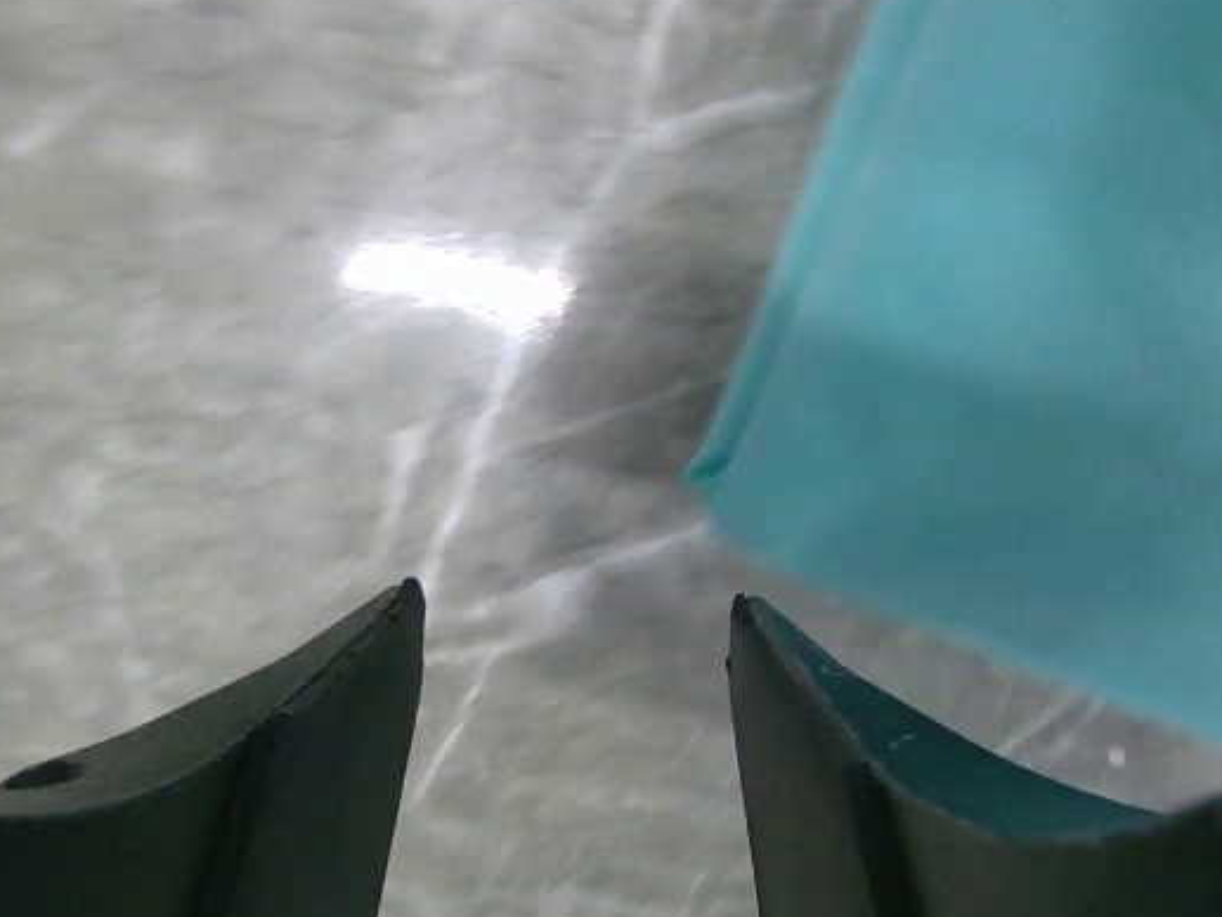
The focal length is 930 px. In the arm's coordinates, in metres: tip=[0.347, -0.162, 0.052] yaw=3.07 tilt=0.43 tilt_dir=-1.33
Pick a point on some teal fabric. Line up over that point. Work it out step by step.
Teal fabric: at (958, 360)
Spot straight below the gripper: (611, 502)
Error right in the picture ≈ 0.058 m
Error up in the picture ≈ 0.036 m
Picture right, in the arm's axes = (cos(yaw), sin(yaw)) = (cos(3.07), sin(3.07)) = (-0.997, 0.072)
Picture up, in the arm's axes = (-sin(yaw), cos(yaw)) = (-0.072, -0.997)
Move = error right × picture right + error up × picture up = 0.058 × (-0.997, 0.072) + 0.036 × (-0.072, -0.997) = (-0.060, -0.032) m
Goal = tip + move = (0.347, -0.162) + (-0.060, -0.032) = (0.287, -0.194) m
Length of the move = √((-0.060)² + (-0.032)²) = 0.068 m
Lined up to begin with (within 0.02 m)? 0.068 ≥ 0.02, so no
